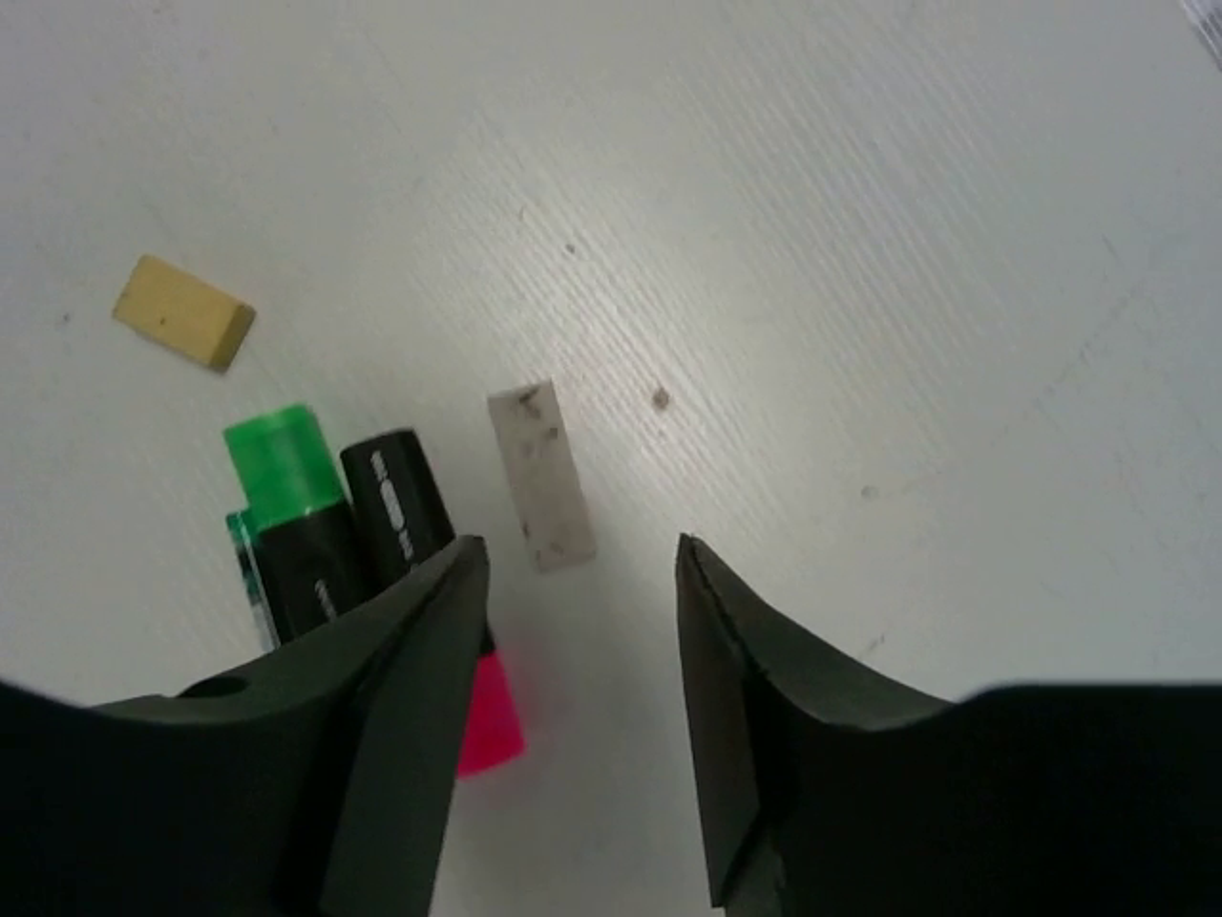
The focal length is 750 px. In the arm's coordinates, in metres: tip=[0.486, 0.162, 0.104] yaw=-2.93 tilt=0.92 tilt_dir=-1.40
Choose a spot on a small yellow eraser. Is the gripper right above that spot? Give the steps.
Small yellow eraser: pixel (167, 304)
Going straight down, the gripper lands at: (576, 532)
Error right in the picture ≈ -0.123 m
Error up in the picture ≈ 0.066 m
Picture right, in the arm's axes = (cos(yaw), sin(yaw)) = (cos(-2.93), sin(-2.93)) = (-0.978, -0.210)
Picture up, in the arm's axes = (-sin(yaw), cos(yaw)) = (0.210, -0.978)
Move = error right × picture right + error up × picture up = -0.123 × (-0.978, -0.210) + 0.066 × (0.210, -0.978) = (0.134, -0.039) m
Target = tip + move = (0.486, 0.162) + (0.134, -0.039) = (0.620, 0.123) m
Length of the move = √(0.134² + (-0.039)²) = 0.140 m
Lined up (within 0.02 m)? 0.140 ≥ 0.02, so no
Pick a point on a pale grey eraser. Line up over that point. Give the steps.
Pale grey eraser: pixel (541, 469)
Going straight down, the gripper lands at: (576, 532)
Error right in the picture ≈ -0.011 m
Error up in the picture ≈ 0.019 m
Picture right, in the arm's axes = (cos(yaw), sin(yaw)) = (cos(-2.93), sin(-2.93)) = (-0.978, -0.210)
Picture up, in the arm's axes = (-sin(yaw), cos(yaw)) = (0.210, -0.978)
Move = error right × picture right + error up × picture up = -0.011 × (-0.978, -0.210) + 0.019 × (0.210, -0.978) = (0.015, -0.016) m
Target = tip + move = (0.486, 0.162) + (0.015, -0.016) = (0.501, 0.146) m
Length of the move = √(0.015² + (-0.016)²) = 0.022 m
Lined up to begin with (within 0.02 m)? 0.022 ≥ 0.02, so no
